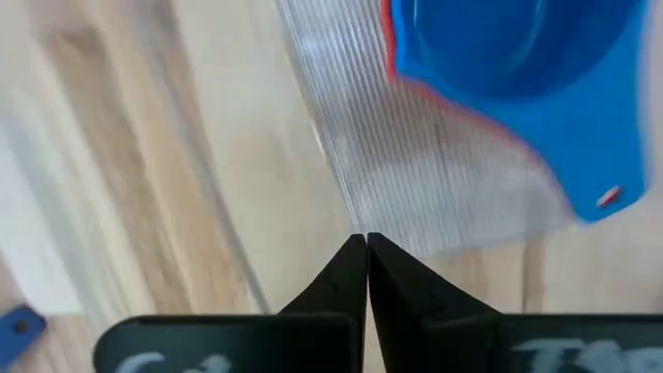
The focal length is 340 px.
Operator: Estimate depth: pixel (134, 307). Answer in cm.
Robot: 24.4 centimeters
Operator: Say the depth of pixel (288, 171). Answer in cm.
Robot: 20.0 centimeters
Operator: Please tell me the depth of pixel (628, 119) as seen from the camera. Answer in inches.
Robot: 6.5 inches
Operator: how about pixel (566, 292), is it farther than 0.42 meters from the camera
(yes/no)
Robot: no
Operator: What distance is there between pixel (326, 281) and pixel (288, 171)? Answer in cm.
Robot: 13.4 centimeters
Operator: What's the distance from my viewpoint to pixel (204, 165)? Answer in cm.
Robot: 20.4 centimeters
